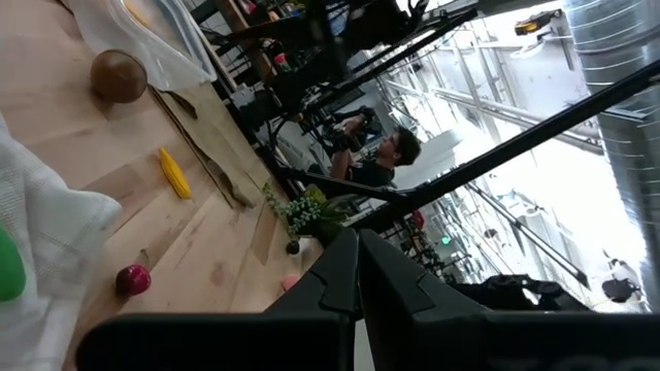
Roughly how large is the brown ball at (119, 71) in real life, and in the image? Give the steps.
Real span ≈ 5.6 cm
Edges: (119, 49), (119, 103)
Span in pixels = 103 − 49 = 54 px
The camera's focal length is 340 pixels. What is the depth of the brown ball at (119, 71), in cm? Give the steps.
Depth = focal length × real span ÷ span in pixels = 340 × 5.6 ÷ 54 = 35.3 cm
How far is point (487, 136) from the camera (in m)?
4.279
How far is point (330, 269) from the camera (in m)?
0.075
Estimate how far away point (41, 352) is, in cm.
17.9
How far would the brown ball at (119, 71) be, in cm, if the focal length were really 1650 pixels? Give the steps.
Depth = focal length × real span ÷ span in pixels = 1650 × 5.6 ÷ 54 = 171.1 cm
